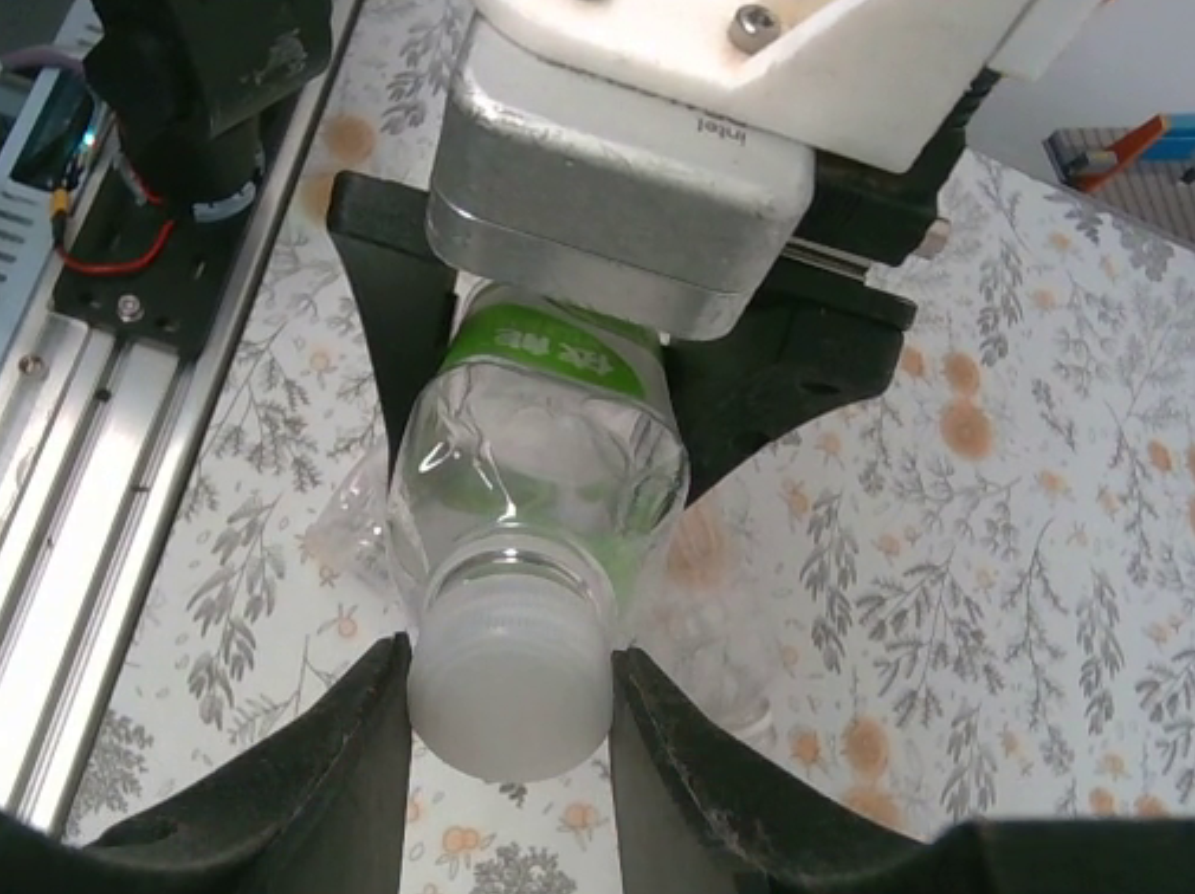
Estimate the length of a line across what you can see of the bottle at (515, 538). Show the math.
True size ~ 5.3 cm
Edge pixels: (389, 496), (638, 579)
Size in pixels = sqrt((638 - 389)**2 + (579 - 496)**2) = 262 px
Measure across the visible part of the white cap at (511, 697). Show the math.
True size ~ 3.3 cm
Edge pixels: (511, 573), (511, 781)
Size in pixels = 781 - 573 = 208 px
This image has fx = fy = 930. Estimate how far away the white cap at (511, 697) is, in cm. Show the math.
Distance from the camera = focal length * true size / size in pixels = 930 * 3.3 / 208 = 14.8 cm
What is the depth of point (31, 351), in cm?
42.8
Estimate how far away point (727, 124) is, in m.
0.102
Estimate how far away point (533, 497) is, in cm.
17.0
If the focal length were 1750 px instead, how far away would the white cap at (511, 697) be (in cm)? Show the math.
Distance from the camera = focal length * true size / size in pixels = 1750 * 3.3 / 208 = 27.8 cm
